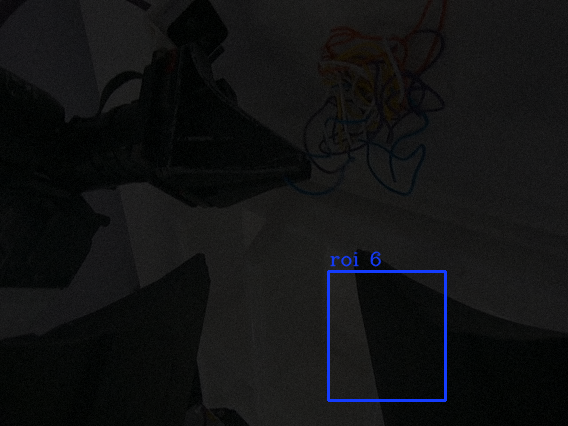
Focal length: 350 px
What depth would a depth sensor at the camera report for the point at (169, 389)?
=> Somewhere near 0.097 m.
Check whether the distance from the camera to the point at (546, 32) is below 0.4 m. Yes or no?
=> yes
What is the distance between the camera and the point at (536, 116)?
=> About 0.177 m from the camera.
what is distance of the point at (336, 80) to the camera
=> Somewhere near 0.247 m.
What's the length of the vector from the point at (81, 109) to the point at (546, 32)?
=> The distance is about 0.729 m.
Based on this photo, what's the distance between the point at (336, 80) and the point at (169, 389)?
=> About 0.221 m apart.
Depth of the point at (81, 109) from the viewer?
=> About 0.663 m.
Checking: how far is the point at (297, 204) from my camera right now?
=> Maybe 0.281 m.
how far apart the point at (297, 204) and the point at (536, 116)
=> About 0.164 m, straight-line.
